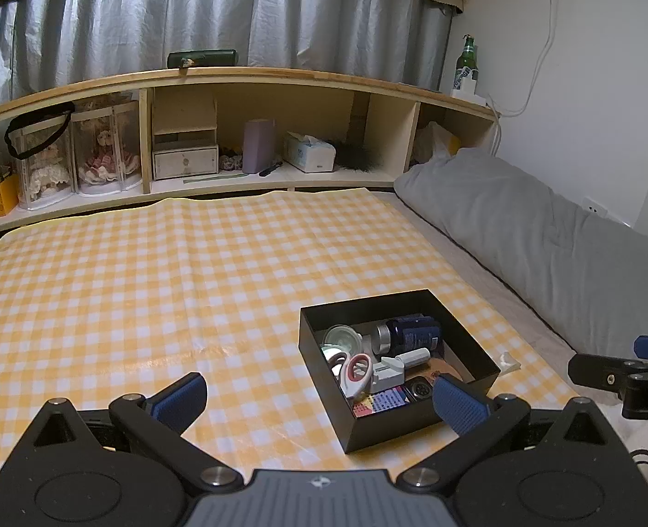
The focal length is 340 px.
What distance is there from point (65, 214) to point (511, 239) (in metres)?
0.996

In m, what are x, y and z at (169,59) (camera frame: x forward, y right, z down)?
(0.671, -0.370, -0.508)

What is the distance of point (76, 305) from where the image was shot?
426 mm

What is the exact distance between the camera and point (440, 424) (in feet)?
1.180

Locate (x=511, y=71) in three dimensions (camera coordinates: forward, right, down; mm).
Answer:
(878, 611, -647)

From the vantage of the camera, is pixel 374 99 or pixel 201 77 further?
pixel 374 99

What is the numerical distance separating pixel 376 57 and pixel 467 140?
433mm

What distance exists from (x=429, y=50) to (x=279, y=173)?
0.802 meters

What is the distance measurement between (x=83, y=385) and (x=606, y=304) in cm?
84.4

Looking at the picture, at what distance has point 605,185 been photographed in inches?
26.74

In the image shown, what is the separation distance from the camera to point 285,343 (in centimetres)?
45.8

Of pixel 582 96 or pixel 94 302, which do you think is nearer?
pixel 94 302

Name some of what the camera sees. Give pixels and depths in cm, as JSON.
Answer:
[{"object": "yellow checked cloth", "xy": [136, 282], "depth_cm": 49.9}, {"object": "wooden shelf", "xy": [228, 80], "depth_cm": 64.6}]

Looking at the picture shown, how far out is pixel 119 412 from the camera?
2.91 inches

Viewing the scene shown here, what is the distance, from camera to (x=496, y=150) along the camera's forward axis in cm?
102.3

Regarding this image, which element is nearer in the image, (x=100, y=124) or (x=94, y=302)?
(x=94, y=302)

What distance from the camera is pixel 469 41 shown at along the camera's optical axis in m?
0.939

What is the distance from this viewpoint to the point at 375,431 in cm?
31.5
